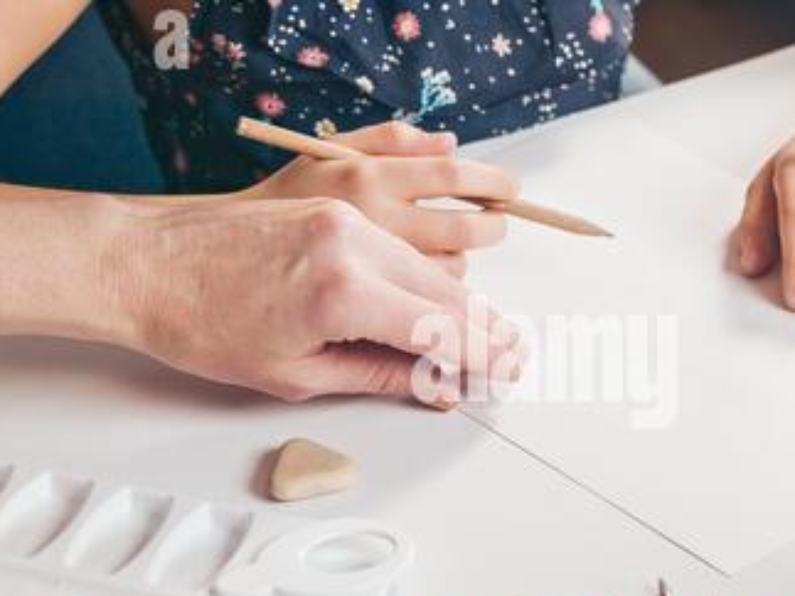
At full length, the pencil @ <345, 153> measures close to 6.1 inches.
